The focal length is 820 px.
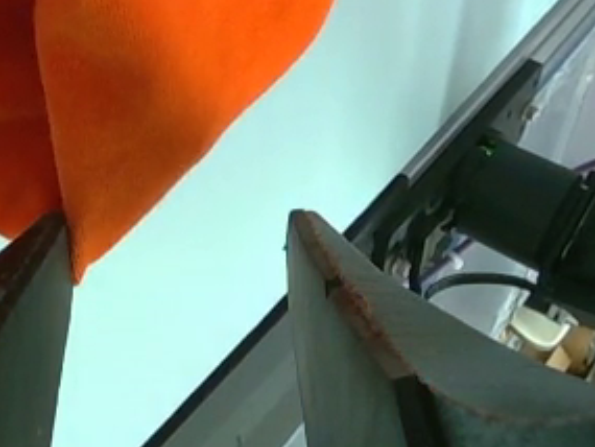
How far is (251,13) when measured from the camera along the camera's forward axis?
13.3cm

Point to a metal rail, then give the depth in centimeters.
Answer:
(585, 5), 61.9 centimeters

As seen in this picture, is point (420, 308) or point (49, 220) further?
point (49, 220)

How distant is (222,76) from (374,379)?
2.51 inches

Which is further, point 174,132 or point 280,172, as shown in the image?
point 280,172

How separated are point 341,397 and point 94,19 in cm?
6.0

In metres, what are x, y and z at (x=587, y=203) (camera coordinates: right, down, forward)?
(0.157, -0.012, 0.471)

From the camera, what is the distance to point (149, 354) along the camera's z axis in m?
0.295

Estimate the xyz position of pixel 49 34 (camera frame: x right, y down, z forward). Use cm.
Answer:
(-3.5, -2.7, 11.1)

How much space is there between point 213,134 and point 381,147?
0.885ft

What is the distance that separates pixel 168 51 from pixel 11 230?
0.161 ft

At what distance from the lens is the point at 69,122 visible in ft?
0.399

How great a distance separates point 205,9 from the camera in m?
0.123

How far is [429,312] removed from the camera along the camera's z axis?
0.333 ft

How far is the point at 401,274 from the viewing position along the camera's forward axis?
49.7 cm

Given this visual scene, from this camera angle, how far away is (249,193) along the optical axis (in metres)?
0.303

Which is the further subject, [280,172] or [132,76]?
[280,172]

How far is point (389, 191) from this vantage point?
44.1cm
